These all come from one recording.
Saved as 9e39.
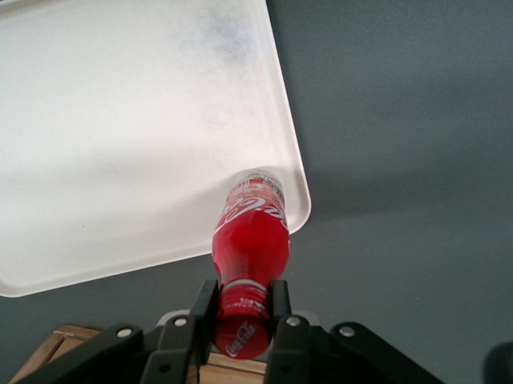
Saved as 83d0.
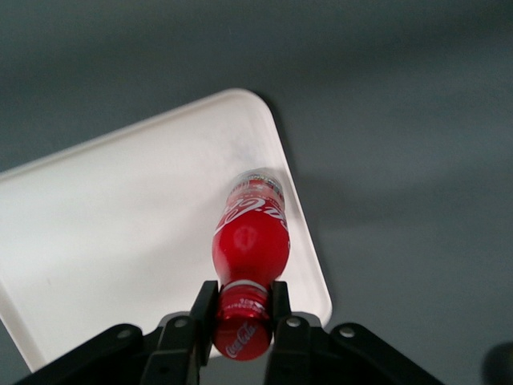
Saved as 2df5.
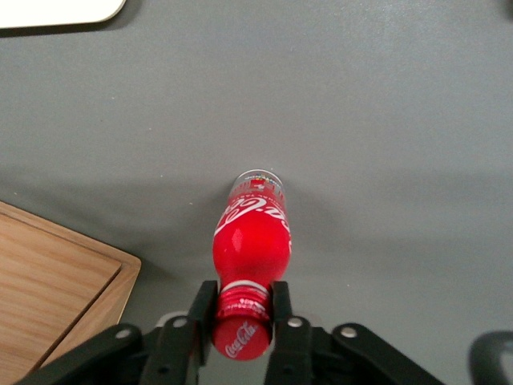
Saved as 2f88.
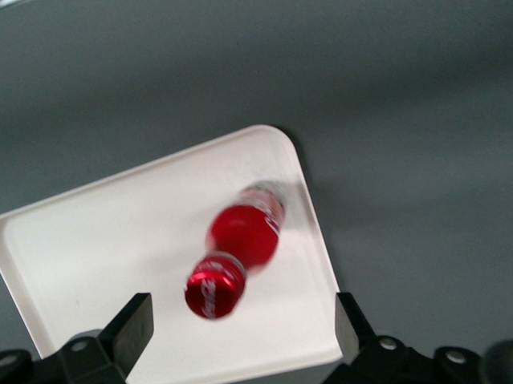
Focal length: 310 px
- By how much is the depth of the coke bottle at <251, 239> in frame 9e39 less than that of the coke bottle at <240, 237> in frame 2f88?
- 3.3 cm.
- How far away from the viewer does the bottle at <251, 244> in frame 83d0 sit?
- ~18.1 cm.
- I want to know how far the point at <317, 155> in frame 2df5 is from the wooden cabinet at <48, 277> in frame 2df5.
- ~25.5 cm.
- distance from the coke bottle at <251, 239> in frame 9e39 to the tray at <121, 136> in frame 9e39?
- ~18.6 cm.
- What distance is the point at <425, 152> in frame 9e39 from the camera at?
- ~30.5 cm.
